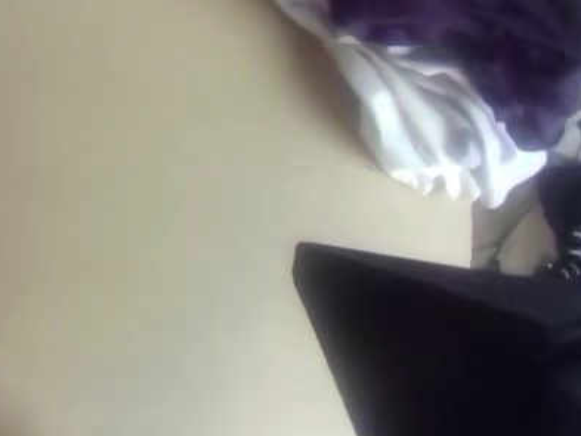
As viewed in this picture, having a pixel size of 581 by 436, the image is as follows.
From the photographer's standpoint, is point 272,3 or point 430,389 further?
point 272,3

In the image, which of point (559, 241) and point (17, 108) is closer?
point (17, 108)

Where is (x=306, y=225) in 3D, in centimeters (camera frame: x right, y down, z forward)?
(1.3, 0.6, 39.9)

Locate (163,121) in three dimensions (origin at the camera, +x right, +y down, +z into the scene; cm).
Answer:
(-9.8, -7.5, 38.0)

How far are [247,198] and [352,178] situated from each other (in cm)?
9.2

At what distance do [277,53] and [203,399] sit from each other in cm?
28.7

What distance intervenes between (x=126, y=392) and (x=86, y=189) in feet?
0.50

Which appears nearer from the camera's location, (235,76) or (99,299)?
(99,299)

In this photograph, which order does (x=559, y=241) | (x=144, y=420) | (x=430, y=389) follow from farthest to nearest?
(x=559, y=241), (x=144, y=420), (x=430, y=389)

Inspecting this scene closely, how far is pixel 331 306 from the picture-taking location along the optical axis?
3.92 inches

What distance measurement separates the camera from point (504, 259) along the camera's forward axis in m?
1.50

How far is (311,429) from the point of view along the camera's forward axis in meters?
0.37

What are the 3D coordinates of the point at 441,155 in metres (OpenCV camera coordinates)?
(0.122, -0.044, 0.391)

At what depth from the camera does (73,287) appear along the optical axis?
1.104 ft

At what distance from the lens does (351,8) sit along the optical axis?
0.34m

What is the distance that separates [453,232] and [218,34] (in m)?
0.27

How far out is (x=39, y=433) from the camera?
1.011 feet

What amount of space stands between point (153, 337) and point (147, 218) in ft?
0.29

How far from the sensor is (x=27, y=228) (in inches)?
13.12

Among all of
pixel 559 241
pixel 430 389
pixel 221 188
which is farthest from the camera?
pixel 559 241

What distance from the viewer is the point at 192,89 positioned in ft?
1.29

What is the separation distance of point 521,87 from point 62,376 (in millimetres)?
380

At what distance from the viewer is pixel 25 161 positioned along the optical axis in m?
0.34
